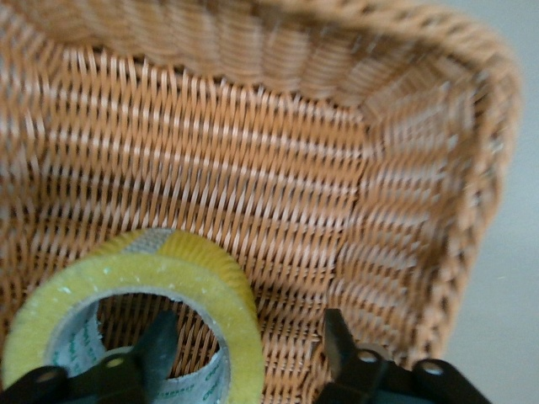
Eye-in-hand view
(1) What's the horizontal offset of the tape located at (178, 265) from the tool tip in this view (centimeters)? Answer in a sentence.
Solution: Centering the tool tip on the tape located at (178, 265) calls for a sideways translation of 2.6 cm to the left.
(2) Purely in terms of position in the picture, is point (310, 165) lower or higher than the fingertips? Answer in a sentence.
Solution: Point (310, 165) is higher in the picture.
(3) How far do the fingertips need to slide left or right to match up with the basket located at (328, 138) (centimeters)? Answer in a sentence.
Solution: The side-to-side move that centers the gripper on the basket located at (328, 138) is 4.3 cm to the right.
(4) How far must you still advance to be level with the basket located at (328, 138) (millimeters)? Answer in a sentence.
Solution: The remaining forward travel before the fingers are even with the basket located at (328, 138) is 28 mm.
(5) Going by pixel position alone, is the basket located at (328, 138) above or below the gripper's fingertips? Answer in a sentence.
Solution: In the shot, the basket located at (328, 138) is above the gripper's fingertips.
